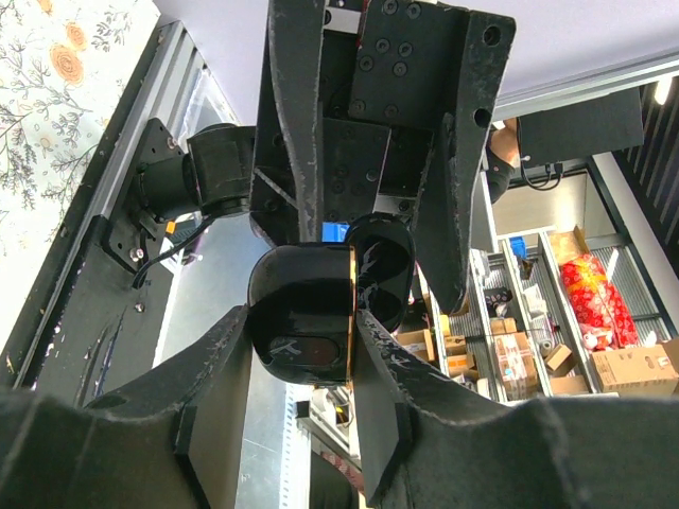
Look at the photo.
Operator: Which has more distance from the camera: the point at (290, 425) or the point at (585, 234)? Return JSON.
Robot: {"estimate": "point at (585, 234)"}
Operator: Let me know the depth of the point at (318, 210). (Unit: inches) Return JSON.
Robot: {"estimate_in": 6}
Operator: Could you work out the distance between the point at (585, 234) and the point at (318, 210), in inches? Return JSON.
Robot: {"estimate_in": 183}
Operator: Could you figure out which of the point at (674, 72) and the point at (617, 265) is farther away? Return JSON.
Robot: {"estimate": "point at (617, 265)"}
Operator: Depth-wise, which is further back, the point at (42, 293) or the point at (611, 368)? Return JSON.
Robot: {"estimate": "point at (611, 368)"}
